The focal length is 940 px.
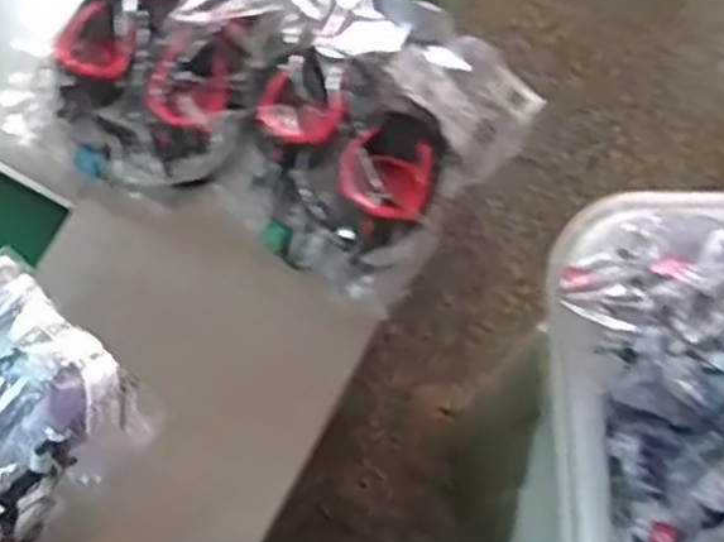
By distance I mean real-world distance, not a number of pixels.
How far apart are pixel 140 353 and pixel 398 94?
27.6 centimetres

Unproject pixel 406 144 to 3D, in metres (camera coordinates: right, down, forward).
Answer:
(0.029, -0.090, 0.685)

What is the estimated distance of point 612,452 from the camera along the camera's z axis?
2.482ft

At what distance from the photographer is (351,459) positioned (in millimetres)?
1388

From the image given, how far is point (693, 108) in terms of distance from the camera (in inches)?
64.67

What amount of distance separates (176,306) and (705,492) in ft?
1.301

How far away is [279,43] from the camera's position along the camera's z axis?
0.686m

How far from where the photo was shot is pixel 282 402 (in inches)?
27.52

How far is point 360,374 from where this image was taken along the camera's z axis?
1.457 metres

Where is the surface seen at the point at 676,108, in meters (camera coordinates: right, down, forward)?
(0.510, -0.268, 1.653)

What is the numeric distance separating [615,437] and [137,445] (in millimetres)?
397

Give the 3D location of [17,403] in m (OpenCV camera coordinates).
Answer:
(-0.189, 0.073, 0.491)

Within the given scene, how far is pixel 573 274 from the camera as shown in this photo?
795 millimetres

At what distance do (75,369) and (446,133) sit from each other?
0.330 meters

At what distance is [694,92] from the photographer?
1647mm

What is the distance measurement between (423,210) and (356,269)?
0.077 m

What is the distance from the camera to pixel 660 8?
175.8 centimetres

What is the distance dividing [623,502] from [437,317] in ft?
2.305
